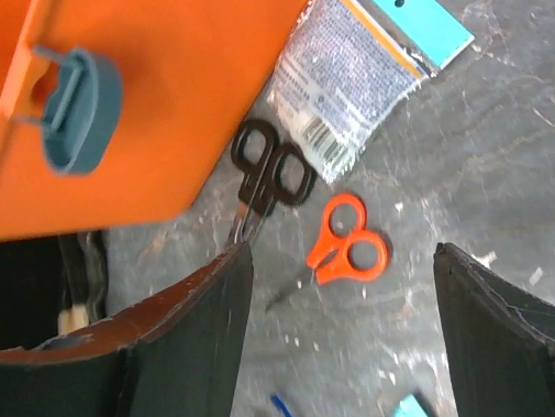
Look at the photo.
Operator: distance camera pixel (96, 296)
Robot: 15.6 inches
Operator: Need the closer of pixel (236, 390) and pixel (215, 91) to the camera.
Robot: pixel (215, 91)
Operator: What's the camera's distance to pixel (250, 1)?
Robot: 8.7 inches
